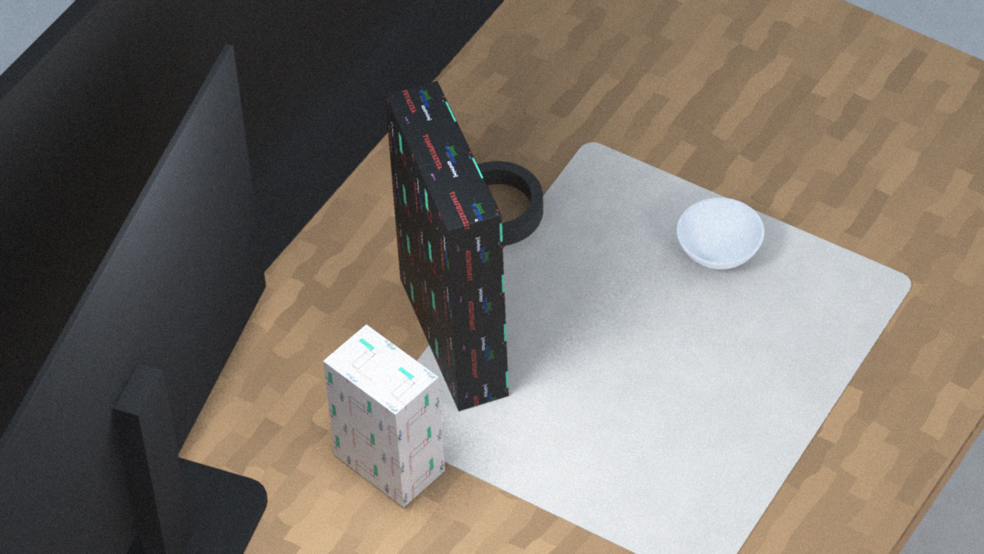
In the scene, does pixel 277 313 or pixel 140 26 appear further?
pixel 277 313

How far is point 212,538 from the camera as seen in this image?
10.058ft

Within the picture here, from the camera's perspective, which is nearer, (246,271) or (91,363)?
(91,363)

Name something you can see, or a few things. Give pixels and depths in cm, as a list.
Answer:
- box [448, 245]: 295.5 cm

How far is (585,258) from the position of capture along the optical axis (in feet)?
10.79

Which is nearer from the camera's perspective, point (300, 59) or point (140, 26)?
point (140, 26)

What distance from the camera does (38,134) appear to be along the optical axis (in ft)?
9.60

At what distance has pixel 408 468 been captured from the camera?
3.05 metres

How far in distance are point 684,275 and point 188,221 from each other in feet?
2.03

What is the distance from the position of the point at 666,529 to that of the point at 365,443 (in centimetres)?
31.3

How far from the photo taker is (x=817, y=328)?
3221 millimetres

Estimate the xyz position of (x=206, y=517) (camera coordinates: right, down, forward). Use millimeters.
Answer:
(-286, 241, 3082)

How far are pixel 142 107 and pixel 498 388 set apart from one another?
1.522 ft

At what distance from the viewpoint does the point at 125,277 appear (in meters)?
2.78

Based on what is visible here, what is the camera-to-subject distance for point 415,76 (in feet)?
11.82

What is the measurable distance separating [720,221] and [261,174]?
1.657 ft

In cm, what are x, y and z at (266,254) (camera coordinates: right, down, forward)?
(-25.4, -2.6, 346.2)

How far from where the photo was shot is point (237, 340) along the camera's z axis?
3134 millimetres
